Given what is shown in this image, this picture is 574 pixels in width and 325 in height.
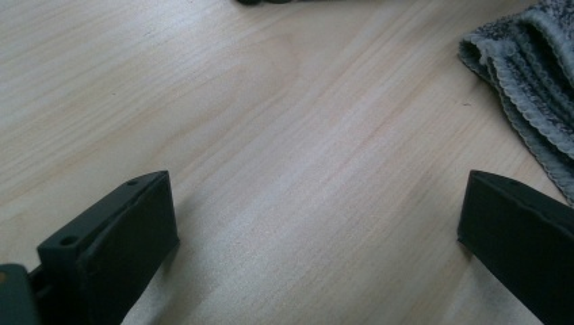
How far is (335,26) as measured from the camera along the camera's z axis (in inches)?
5.66

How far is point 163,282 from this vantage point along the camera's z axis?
0.09 metres

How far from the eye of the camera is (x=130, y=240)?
0.06 meters

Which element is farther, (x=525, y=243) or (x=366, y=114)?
(x=366, y=114)

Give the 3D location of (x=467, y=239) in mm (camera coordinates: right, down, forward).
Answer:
(54, 23, 88)

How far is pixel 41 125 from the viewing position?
0.382ft

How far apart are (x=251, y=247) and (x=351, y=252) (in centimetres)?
3.3

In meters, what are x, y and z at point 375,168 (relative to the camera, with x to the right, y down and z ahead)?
(0.033, 0.002, 0.110)

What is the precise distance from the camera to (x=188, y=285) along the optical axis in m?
0.09

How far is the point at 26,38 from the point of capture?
13.7cm

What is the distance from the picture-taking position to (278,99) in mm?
124

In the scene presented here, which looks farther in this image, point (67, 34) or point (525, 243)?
point (67, 34)

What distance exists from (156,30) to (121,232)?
116 millimetres

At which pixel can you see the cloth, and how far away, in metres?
(535, 81), 0.112 metres

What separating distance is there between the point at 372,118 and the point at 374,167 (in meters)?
0.02

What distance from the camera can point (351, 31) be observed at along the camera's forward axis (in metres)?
0.14

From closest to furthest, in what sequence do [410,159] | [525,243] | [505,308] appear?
[525,243] < [505,308] < [410,159]

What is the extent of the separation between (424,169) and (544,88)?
0.184 ft
